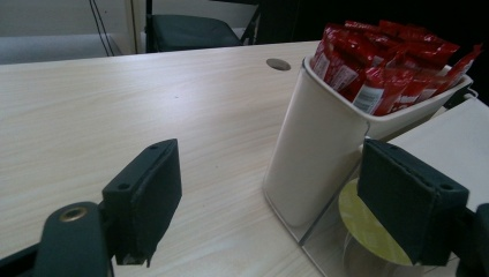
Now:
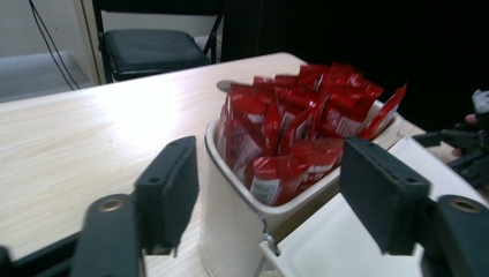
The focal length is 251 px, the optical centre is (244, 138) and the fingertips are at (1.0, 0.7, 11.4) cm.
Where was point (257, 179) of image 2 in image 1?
[366, 86]
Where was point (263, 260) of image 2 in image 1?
[357, 164]
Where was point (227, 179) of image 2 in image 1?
[329, 93]
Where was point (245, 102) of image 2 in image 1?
[343, 36]
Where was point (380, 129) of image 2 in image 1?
[451, 85]
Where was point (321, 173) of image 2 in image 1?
[405, 104]
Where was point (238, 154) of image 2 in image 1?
[332, 82]
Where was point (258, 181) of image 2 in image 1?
[366, 88]
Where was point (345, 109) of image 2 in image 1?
[423, 59]
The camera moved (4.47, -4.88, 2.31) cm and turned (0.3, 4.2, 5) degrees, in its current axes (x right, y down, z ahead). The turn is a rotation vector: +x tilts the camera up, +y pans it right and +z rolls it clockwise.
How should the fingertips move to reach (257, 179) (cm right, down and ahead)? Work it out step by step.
Match in image 1: (366, 86)
Lens distortion: small
With the camera's turn undone = (366, 86) rotated by (-0.3, -4.2, -5) degrees = (339, 80)
Parallax in y = 80 - 179 = -99 px
Pixels from centre = 80 - 138 = -58 px
Depth = (focal length * move down - pixels from centre * move ahead) / parallax = (251 * (-4.88) - (-58) * 2.31) / (-99) = (-1224.88 - (-133.98)) / (-99) = -1090.9 / (-99) = 11.0 cm
Right of the camera = (x - centre x) * depth / focal length = (257 - 244) * 11.0 / 251 = 0.6 cm
Down from the camera = (y - centre y) * depth / focal length = (179 - 138) * 11.0 / 251 = 1.8 cm
From the fingertips = (right, down, depth) - fingertips = (0.6, 1.8, 11.0) - (1.0, 0.7, 11.4) = (-0.4, 1.1, -0.4) cm
Would closing now pinch that exact spot? yes
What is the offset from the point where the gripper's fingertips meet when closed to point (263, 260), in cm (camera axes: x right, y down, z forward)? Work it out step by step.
Match in image 1: (357, 164)
Lens distortion: small
With the camera's turn undone = (357, 164) rotated by (-0.3, -4.2, -5) degrees = (337, 156)
Parallax in y = 156 - 260 = -104 px
Pixels from centre = 156 - 138 = 18 px
Depth = (focal length * move down - pixels from centre * move ahead) / parallax = (251 * (-4.88) - 18 * 2.31) / (-104) = (-1224.88 - 41.58) / (-104) = -1266.46 / (-104) = 12.2 cm
Right of the camera = (x - centre x) * depth / focal length = (263 - 244) * 12.2 / 251 = 0.9 cm
Down from the camera = (y - centre y) * depth / focal length = (260 - 138) * 12.2 / 251 = 5.9 cm
From the fingertips = (right, down, depth) - fingertips = (0.9, 5.9, 12.2) - (1.0, 0.7, 11.4) = (-0.1, 5.2, 0.8) cm
Would closing now pinch that exact spot? no
